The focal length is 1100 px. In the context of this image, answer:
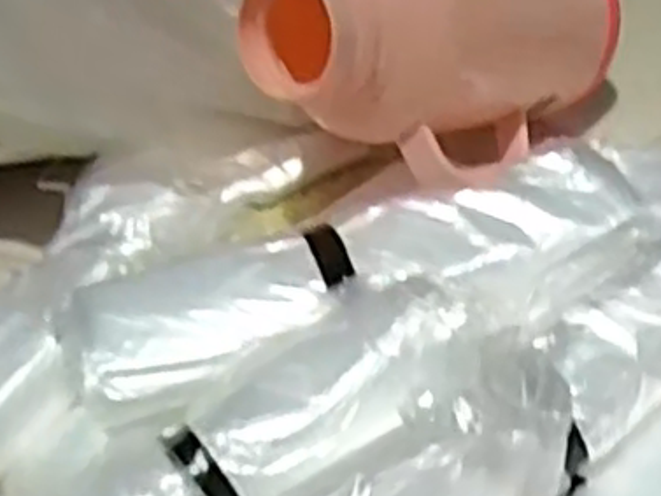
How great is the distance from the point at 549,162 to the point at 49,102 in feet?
0.977

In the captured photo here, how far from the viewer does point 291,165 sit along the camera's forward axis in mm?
703

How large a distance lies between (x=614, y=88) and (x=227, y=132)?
11.00 inches

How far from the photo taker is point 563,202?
0.603 metres

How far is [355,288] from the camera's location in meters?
0.568

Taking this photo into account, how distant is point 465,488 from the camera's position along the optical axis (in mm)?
470

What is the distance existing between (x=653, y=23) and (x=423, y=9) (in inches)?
13.07

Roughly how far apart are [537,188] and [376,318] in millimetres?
135

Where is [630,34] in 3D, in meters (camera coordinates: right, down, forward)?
(0.234, -0.167, 0.839)

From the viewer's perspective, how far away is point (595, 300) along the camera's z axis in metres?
0.517

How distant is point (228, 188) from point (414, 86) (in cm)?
14.8

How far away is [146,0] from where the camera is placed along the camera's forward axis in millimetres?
659

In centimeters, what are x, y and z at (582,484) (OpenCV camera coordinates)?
(11.9, 11.1, 50.3)

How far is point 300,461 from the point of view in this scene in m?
0.508

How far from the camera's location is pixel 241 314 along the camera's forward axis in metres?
0.575

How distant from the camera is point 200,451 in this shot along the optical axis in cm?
51.2

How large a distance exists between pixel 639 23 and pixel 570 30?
0.177 metres

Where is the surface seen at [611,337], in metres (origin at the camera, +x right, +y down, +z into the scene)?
(0.133, 0.042, 0.509)
